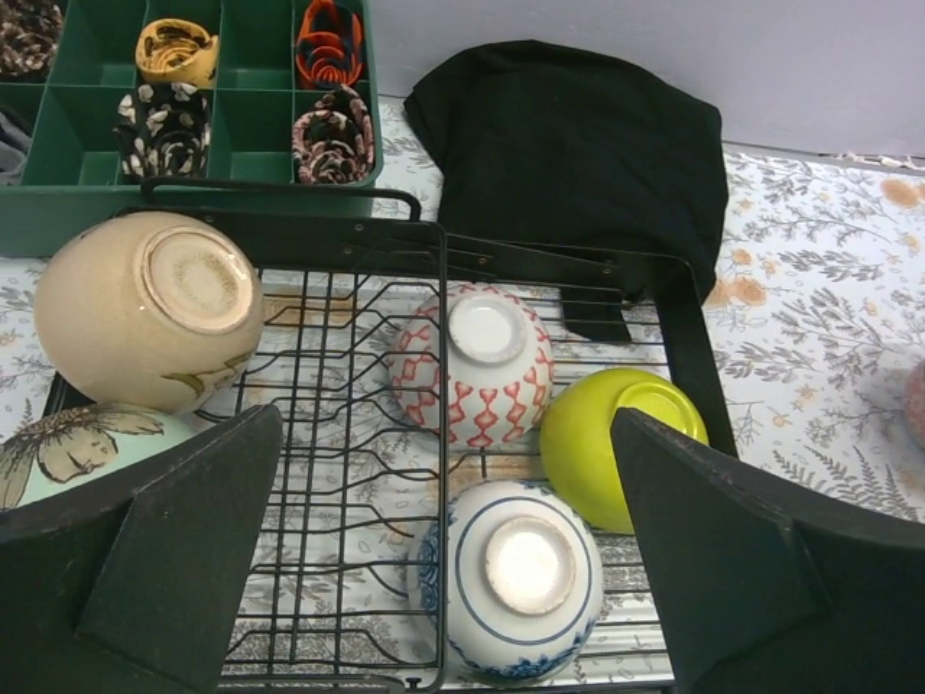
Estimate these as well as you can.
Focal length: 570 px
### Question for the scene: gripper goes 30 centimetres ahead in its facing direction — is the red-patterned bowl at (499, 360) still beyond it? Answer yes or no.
no

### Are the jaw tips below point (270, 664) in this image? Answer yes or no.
no

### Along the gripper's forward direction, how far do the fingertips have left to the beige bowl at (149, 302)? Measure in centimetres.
10.7 centimetres

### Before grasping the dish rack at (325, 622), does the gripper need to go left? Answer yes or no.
yes

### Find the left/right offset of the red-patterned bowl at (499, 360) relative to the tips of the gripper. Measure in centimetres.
right: 3.0 centimetres

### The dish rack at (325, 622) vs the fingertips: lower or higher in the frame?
lower

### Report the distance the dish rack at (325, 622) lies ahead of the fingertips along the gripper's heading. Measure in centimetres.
0.9 centimetres

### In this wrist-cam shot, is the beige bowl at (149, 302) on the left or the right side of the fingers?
left

